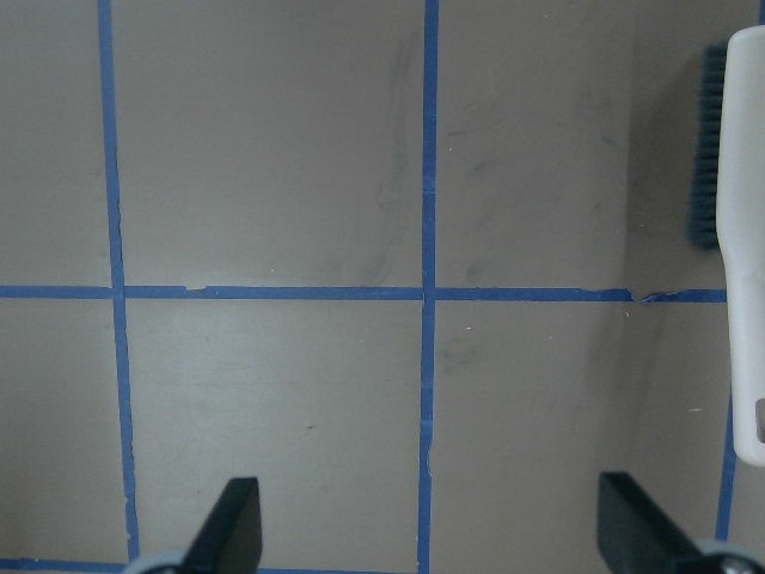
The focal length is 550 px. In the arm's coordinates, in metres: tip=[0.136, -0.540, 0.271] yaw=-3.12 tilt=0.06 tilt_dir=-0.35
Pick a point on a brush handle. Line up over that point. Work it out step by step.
Brush handle: pixel (742, 130)
Spot straight below the gripper: (420, 336)
Error right in the image ≈ 0.208 m
Error up in the image ≈ 0.141 m
Image right, in the arm's axes = (cos(yaw), sin(yaw)) = (cos(-3.12), sin(-3.12)) = (-1.000, -0.022)
Image up, in the arm's axes = (-sin(yaw), cos(yaw)) = (0.022, -1.000)
Move = error right × image right + error up × image up = 0.208 × (-1.000, -0.022) + 0.141 × (0.022, -1.000) = (-0.205, -0.146) m
New position = tip + move = (0.136, -0.540) + (-0.205, -0.146) = (-0.069, -0.686) m
Distance to move = √((-0.205)² + (-0.146)²) = 0.252 m
Already lined up (within 0.02 m)? 0.252 ≥ 0.02, so no
